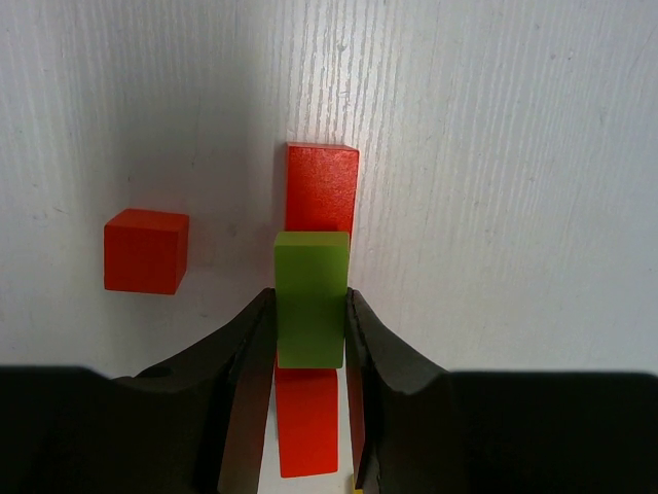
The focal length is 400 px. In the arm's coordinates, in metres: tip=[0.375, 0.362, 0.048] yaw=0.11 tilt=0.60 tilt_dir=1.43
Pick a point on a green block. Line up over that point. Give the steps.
Green block: at (312, 259)
Going straight down, the gripper lands at: (312, 297)
Error right in the picture ≈ -0.002 m
Error up in the picture ≈ 0.018 m
Picture right, in the arm's axes = (cos(yaw), sin(yaw)) = (cos(0.11), sin(0.11)) = (0.994, 0.110)
Picture up, in the arm's axes = (-sin(yaw), cos(yaw)) = (-0.110, 0.994)
Move = error right × picture right + error up × picture up = -0.002 × (0.994, 0.110) + 0.018 × (-0.110, 0.994) = (-0.004, 0.018) m
Goal = tip + move = (0.375, 0.362) + (-0.004, 0.018) = (0.371, 0.380) m
Distance to move = √((-0.004)² + 0.018²) = 0.018 m
Lined up already (within 0.02 m)? 0.018 < 0.02, so yes
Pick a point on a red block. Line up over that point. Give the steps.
Red block: at (145, 242)
Going straight down, the gripper lands at: (312, 297)
Error right in the picture ≈ -0.059 m
Error up in the picture ≈ 0.021 m
Picture right, in the arm's axes = (cos(yaw), sin(yaw)) = (cos(0.11), sin(0.11)) = (0.994, 0.110)
Picture up, in the arm's axes = (-sin(yaw), cos(yaw)) = (-0.110, 0.994)
Move = error right × picture right + error up × picture up = -0.059 × (0.994, 0.110) + 0.021 × (-0.110, 0.994) = (-0.061, 0.014) m
Goal = tip + move = (0.375, 0.362) + (-0.061, 0.014) = (0.314, 0.376) m
Distance to move = √((-0.061)² + 0.014²) = 0.063 m
Lined up already (within 0.02 m)? 0.063 ≥ 0.02, so no
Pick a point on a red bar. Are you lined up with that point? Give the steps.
Red bar: at (306, 391)
Going straight down, the gripper lands at: (312, 297)
Error right in the picture ≈ -0.003 m
Error up in the picture ≈ -0.038 m
Picture right, in the arm's axes = (cos(yaw), sin(yaw)) = (cos(0.11), sin(0.11)) = (0.994, 0.110)
Picture up, in the arm's axes = (-sin(yaw), cos(yaw)) = (-0.110, 0.994)
Move = error right × picture right + error up × picture up = -0.003 × (0.994, 0.110) + (-0.038) × (-0.110, 0.994) = (0.001, -0.038) m
Goal = tip + move = (0.375, 0.362) + (0.001, -0.038) = (0.376, 0.324) m
Distance to move = √(0.001² + (-0.038)²) = 0.038 m
Lined up (within 0.02 m)? 0.038 ≥ 0.02, so no
